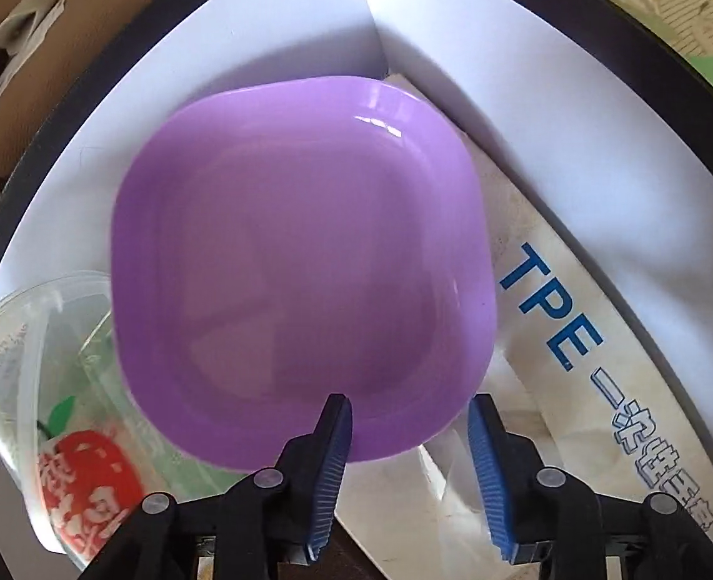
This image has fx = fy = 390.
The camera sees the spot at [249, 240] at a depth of 17 cm.
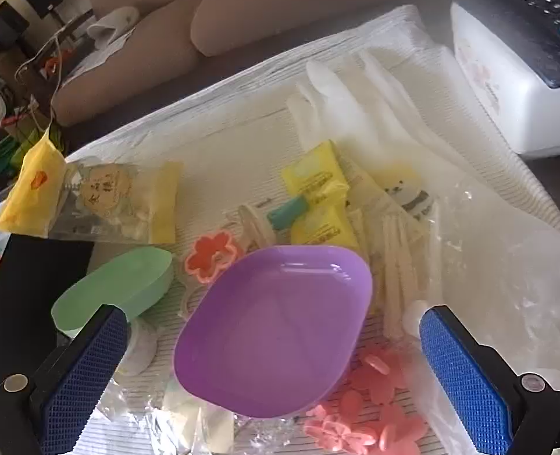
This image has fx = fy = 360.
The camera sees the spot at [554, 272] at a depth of 17 cm.
